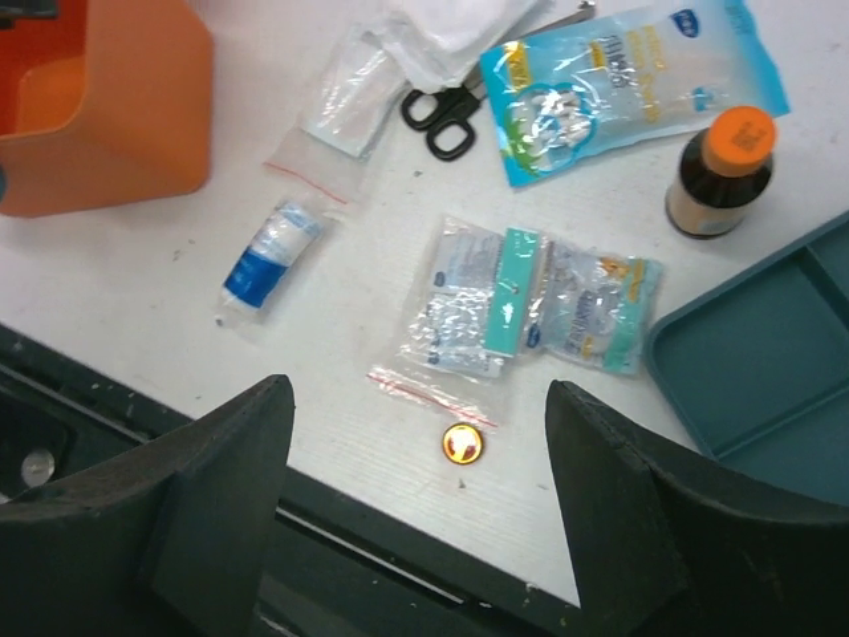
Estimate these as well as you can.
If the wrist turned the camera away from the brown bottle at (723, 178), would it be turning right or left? Left
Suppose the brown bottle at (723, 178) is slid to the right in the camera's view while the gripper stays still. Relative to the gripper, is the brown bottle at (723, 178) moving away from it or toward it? Away from it
